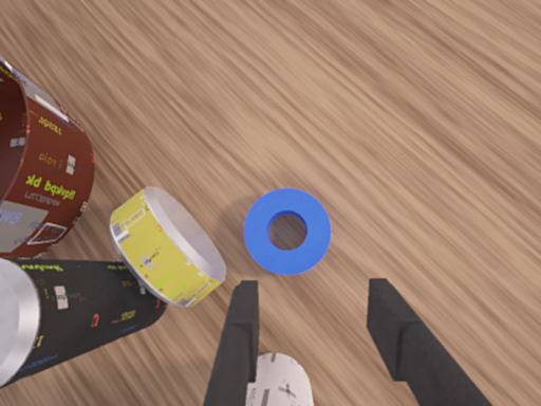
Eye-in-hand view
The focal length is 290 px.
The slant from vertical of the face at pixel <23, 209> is 1°.
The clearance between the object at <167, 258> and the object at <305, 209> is 21 millimeters.
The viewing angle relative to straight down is 13°.
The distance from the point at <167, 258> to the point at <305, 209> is 111 millimeters.
